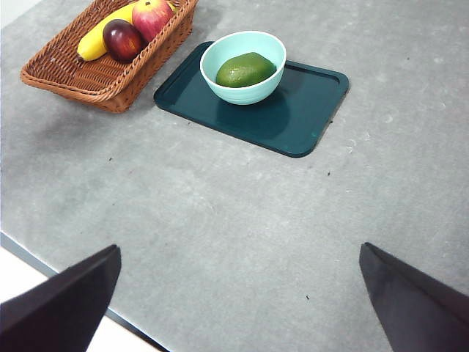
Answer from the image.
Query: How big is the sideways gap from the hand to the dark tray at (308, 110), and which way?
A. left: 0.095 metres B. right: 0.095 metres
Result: B. right: 0.095 metres
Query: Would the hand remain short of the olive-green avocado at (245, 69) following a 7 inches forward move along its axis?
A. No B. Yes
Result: B. Yes
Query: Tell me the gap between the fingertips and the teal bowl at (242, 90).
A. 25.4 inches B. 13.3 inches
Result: B. 13.3 inches
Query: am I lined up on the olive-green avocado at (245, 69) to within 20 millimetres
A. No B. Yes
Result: A. No
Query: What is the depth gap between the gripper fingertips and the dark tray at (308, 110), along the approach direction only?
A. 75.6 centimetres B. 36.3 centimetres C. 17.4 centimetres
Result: B. 36.3 centimetres
